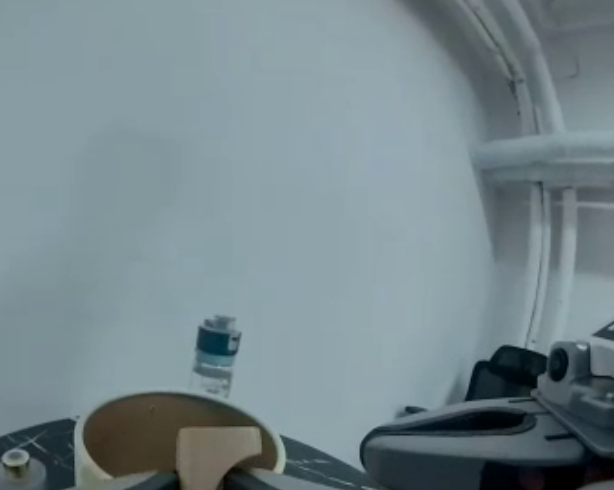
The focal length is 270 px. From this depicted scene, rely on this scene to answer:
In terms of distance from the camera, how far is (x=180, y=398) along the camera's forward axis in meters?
0.246

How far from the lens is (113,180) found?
531 mm

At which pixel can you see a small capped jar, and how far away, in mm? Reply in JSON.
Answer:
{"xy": [15, 474], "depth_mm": 99}

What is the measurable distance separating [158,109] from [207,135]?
0.138 meters

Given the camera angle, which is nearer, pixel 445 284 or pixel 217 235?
pixel 217 235

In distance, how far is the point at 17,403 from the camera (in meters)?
0.307

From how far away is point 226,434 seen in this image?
86 mm

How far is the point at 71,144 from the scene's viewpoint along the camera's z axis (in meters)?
0.468

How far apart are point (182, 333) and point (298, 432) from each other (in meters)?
0.576

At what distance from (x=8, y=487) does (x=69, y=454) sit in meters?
0.191

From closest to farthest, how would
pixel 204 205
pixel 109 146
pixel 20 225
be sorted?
1. pixel 20 225
2. pixel 109 146
3. pixel 204 205

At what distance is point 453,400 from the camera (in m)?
1.508

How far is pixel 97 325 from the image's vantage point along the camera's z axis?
1.542 feet

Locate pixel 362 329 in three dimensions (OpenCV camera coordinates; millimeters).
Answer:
(212, 297, 1016)

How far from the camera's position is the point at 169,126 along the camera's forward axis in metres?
0.629

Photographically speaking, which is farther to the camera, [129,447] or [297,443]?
[297,443]

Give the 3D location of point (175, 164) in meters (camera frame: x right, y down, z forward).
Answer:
(-0.302, -0.212, 0.633)

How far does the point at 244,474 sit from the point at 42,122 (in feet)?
2.432

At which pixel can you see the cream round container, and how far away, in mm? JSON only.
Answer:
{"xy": [111, 431], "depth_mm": 175}
